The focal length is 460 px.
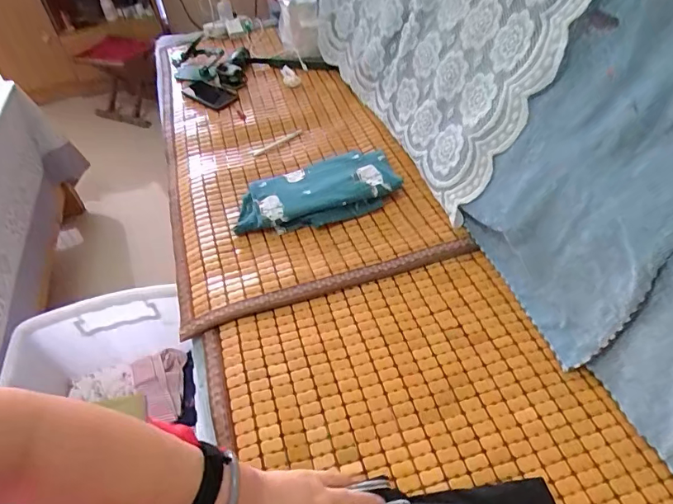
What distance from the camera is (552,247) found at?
25.93 inches

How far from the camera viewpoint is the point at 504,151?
29.33 inches

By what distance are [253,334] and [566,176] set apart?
1.638 feet

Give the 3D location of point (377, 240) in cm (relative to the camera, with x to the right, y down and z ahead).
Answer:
(7.3, -2.0, 81.4)

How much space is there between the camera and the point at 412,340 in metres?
0.677

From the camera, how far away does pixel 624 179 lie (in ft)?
1.868

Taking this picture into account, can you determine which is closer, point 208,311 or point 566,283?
point 566,283

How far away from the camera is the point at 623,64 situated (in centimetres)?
57.9

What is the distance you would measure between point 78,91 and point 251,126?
41.42 inches

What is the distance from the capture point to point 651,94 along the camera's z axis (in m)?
0.544

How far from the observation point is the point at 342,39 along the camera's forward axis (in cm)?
118.4

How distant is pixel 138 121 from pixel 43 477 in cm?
161.3

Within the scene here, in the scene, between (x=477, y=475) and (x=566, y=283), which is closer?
(x=477, y=475)

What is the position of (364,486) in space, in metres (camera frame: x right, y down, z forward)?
(0.031, 0.261, 0.514)

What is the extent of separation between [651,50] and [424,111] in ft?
1.385

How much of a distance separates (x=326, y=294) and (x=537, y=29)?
0.518 m

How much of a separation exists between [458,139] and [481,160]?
0.225 ft

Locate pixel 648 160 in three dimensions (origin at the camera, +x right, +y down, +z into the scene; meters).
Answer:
(0.369, -0.109, 0.547)

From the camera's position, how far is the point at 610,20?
591 mm

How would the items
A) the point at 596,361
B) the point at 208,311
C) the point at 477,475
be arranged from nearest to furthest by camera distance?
the point at 477,475, the point at 596,361, the point at 208,311

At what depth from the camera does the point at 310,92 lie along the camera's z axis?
1.243m

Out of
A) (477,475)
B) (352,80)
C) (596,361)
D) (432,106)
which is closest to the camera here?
(477,475)

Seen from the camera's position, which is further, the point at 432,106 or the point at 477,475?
the point at 432,106
